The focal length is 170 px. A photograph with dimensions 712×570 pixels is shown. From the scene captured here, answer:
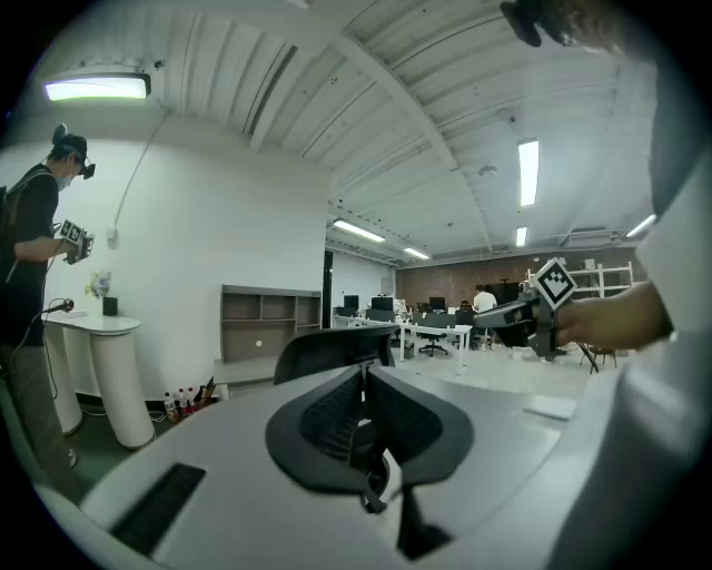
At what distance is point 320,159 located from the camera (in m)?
1.876

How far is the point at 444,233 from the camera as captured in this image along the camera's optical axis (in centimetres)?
397.2

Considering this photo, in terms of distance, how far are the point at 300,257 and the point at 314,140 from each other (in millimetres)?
1374

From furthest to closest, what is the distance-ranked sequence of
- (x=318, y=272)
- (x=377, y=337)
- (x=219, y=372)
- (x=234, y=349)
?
(x=318, y=272) → (x=234, y=349) → (x=219, y=372) → (x=377, y=337)

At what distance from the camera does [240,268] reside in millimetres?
1319

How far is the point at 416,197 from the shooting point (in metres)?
2.676

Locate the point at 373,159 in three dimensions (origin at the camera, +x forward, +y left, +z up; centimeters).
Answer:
(188.7, -19.9, 161.7)

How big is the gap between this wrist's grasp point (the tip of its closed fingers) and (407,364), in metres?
3.513

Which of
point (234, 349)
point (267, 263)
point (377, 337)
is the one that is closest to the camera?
point (377, 337)

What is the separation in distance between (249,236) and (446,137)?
232.2 cm

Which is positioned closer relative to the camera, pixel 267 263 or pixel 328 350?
pixel 328 350

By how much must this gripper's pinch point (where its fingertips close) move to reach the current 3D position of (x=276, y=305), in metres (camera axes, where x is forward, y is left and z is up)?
(1.379, 0.776, -0.149)

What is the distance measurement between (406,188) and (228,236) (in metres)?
2.540

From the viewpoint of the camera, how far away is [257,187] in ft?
4.647

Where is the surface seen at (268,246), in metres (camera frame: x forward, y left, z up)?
(1.503, 0.866, 0.366)

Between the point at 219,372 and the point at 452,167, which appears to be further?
the point at 452,167

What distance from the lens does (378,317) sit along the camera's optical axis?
3.759 m

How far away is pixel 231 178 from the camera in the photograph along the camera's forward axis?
1235 mm

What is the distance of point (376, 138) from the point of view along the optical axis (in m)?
1.547

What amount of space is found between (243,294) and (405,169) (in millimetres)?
2483

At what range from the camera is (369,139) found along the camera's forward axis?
1565 mm

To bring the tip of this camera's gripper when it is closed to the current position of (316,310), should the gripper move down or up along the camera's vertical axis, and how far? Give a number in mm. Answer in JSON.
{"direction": "down", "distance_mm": 226}

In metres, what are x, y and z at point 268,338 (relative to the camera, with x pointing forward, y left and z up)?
(1.422, 0.832, -0.513)

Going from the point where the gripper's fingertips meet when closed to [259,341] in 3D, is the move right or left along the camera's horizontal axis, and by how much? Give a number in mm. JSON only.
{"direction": "left", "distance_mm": 903}

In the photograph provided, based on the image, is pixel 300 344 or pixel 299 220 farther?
pixel 299 220

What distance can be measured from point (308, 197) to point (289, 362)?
6.432 ft

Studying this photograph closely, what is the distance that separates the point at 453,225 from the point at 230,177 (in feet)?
13.630
